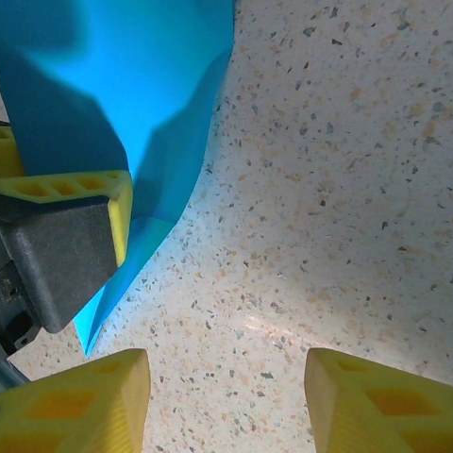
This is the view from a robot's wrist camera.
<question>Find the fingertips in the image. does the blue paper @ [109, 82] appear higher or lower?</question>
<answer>higher</answer>
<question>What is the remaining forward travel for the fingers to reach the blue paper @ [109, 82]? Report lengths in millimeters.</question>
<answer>78 millimeters</answer>
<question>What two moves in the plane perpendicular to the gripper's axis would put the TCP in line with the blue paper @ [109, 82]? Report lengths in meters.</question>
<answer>0.043 meters to the left / 0.061 meters up</answer>
